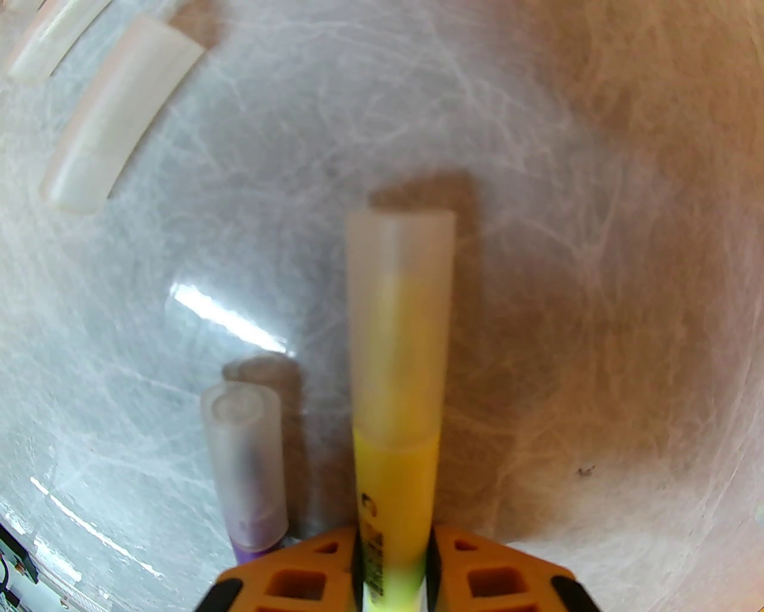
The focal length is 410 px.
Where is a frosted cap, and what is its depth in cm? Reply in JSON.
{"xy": [240, 413], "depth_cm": 7.1}
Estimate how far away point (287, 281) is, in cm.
6.5
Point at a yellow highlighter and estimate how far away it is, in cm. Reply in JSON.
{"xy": [399, 253], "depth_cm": 5.3}
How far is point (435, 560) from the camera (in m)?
0.076
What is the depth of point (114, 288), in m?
0.067
